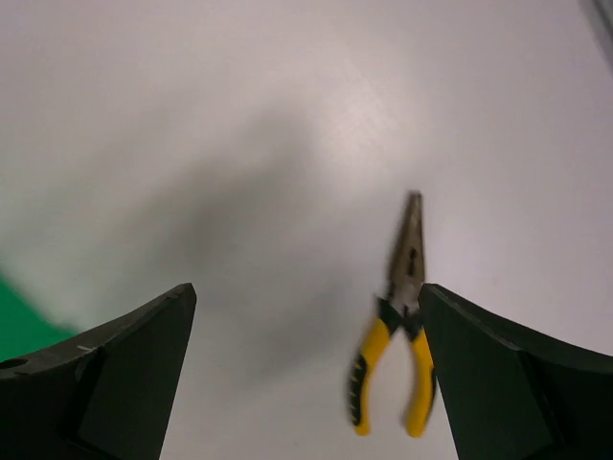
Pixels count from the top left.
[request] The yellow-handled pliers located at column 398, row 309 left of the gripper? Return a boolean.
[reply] false
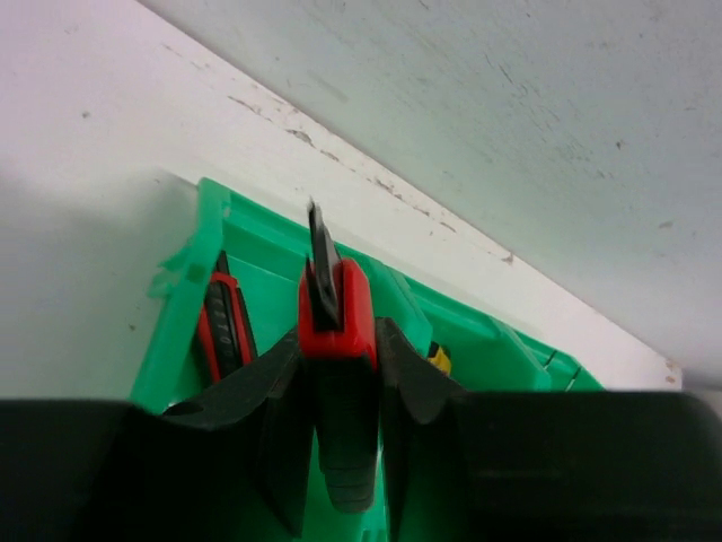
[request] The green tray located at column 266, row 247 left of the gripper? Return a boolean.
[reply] true
